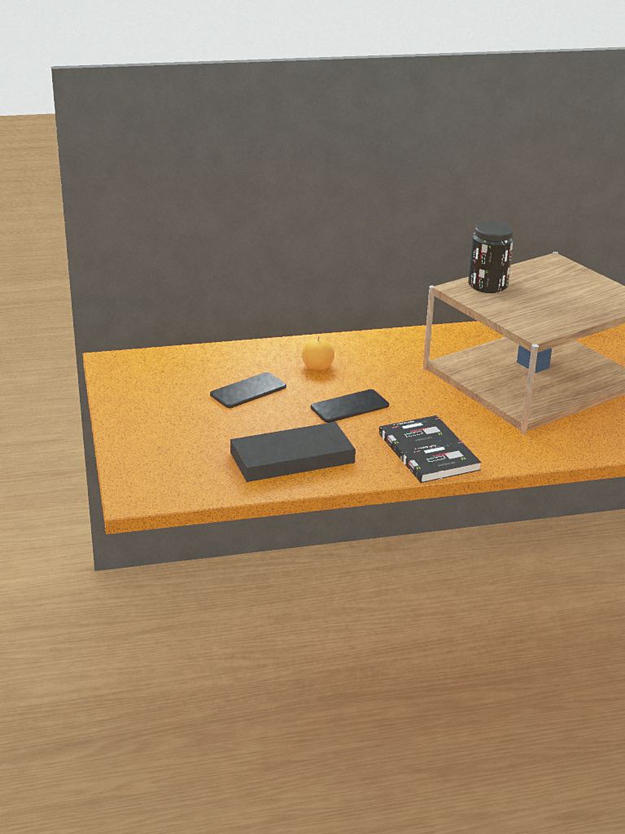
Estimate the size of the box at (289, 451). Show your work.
Real span ≈ 20.9 cm
Edges: (235, 461), (349, 442)
Span in pixels = √((349 − 235)² + (461 − 442)²) = 116 px
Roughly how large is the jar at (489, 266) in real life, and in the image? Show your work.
Real span ≈ 14.1 cm
Edges: (487, 293), (494, 220)
Span in pixels = √((494 − 487)² + (293 − 220)²) = 73 px
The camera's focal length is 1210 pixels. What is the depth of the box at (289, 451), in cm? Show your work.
Depth = focal length × real span ÷ span in pixels = 1210 × 20.9 ÷ 116 = 218.0 cm
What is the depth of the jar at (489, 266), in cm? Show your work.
Depth = focal length × real span ÷ span in pixels = 1210 × 14.1 ÷ 73 = 233.7 cm
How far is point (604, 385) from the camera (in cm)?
241.5
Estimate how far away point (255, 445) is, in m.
2.165
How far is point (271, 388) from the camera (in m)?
2.388
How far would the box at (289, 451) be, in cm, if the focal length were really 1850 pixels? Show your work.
Depth = focal length × real span ÷ span in pixels = 1850 × 20.9 ÷ 116 = 333.3 cm
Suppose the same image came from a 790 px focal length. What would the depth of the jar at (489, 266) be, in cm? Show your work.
Depth = focal length × real span ÷ span in pixels = 790 × 14.1 ÷ 73 = 152.6 cm
